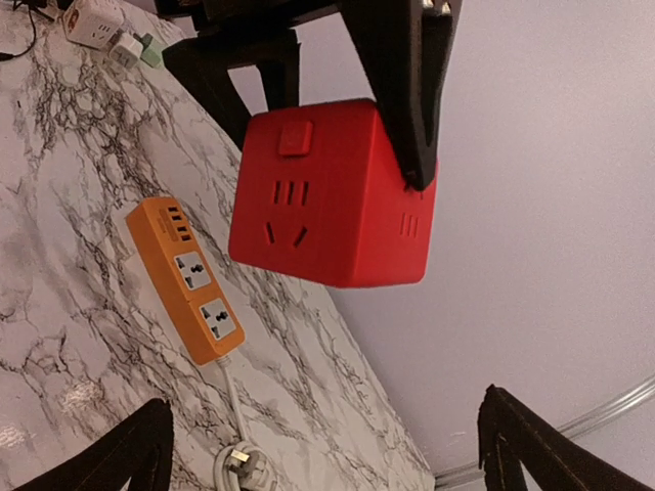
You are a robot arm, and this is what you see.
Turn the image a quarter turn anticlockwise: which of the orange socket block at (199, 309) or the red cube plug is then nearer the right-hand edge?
the orange socket block
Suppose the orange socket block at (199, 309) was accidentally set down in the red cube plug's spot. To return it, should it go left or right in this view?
left
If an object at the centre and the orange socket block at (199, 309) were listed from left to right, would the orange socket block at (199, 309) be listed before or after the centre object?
before
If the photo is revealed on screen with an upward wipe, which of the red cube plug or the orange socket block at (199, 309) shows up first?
the orange socket block
